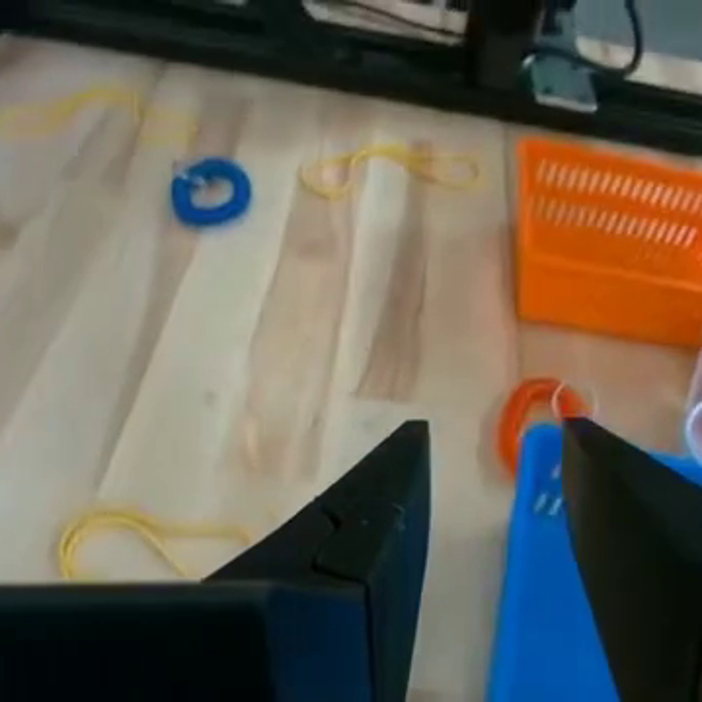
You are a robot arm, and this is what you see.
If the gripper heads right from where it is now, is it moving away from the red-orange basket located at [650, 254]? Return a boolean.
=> False
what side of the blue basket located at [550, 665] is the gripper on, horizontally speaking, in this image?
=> left
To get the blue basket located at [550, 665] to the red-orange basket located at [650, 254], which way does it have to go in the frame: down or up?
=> up
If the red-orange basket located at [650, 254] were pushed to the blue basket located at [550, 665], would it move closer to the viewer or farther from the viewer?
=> closer
